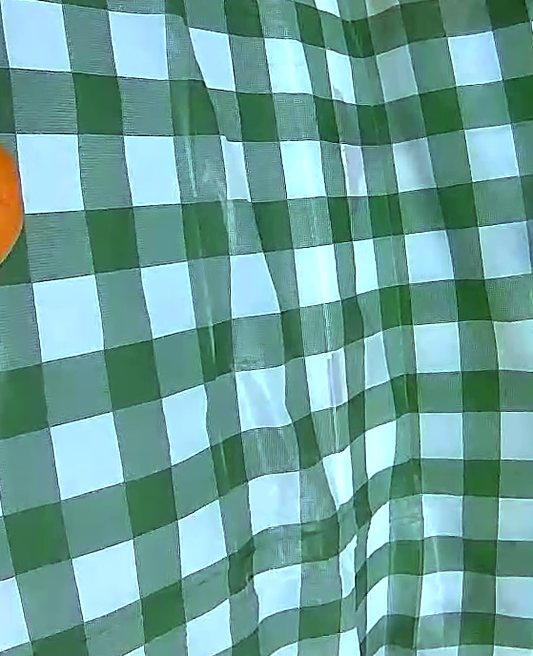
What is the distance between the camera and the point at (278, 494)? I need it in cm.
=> 39.5 cm.
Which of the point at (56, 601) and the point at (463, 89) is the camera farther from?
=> The point at (463, 89).
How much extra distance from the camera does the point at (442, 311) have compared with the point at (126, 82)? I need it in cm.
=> 16.1 cm.
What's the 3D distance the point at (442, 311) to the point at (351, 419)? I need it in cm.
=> 9.8 cm.
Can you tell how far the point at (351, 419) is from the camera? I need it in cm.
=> 44.4 cm.
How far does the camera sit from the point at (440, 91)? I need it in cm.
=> 43.9 cm.
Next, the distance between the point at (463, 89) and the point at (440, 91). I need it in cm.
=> 1.6 cm.
